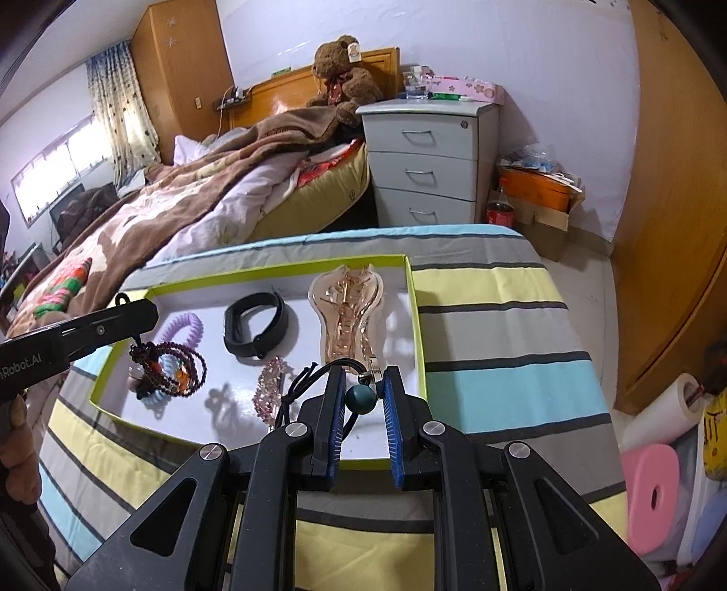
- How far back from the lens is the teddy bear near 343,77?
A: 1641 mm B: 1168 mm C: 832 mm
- C: 832 mm
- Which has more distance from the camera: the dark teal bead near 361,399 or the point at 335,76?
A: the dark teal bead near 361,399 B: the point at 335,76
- B: the point at 335,76
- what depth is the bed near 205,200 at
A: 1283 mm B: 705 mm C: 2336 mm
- B: 705 mm
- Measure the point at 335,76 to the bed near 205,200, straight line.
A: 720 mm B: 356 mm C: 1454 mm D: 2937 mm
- A: 720 mm
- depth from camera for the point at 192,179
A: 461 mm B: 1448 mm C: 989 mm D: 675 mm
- C: 989 mm
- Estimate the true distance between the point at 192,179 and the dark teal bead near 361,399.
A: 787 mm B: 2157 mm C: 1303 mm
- C: 1303 mm
